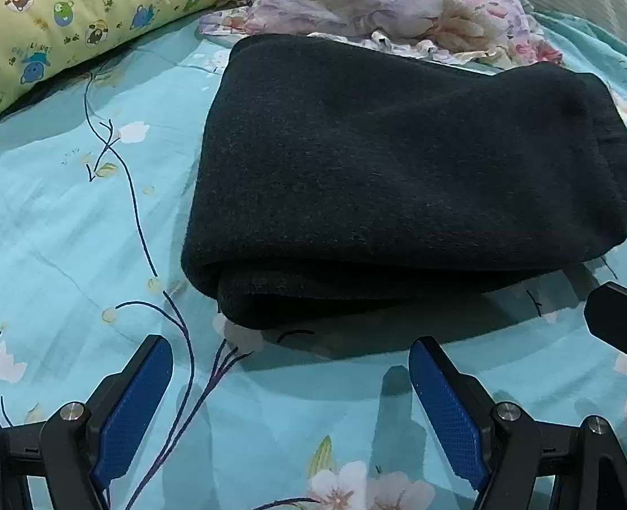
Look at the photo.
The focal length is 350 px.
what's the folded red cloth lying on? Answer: the folded cloth is black, on a blue floral sheet
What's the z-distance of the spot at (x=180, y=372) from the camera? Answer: around 124 mm
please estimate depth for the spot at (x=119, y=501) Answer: around 87 mm
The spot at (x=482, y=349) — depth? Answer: around 134 mm
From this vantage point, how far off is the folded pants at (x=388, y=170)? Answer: around 117 mm
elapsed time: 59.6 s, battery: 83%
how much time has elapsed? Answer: 59.6 s have elapsed.
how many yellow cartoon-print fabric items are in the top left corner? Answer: there is one.
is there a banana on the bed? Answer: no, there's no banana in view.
